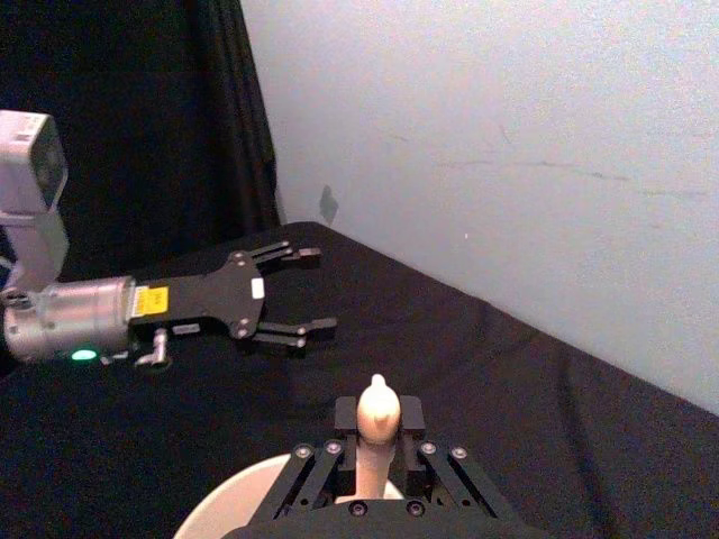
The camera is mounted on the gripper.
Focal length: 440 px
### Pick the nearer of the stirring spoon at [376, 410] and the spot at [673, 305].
stirring spoon at [376, 410]

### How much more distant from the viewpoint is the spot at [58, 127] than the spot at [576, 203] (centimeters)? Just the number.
35.5

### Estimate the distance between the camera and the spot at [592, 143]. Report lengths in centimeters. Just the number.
37.3

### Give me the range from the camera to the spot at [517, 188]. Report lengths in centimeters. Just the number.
45.0

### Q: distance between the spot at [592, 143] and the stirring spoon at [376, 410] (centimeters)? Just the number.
33.6

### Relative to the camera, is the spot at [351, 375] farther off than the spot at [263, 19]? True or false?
False

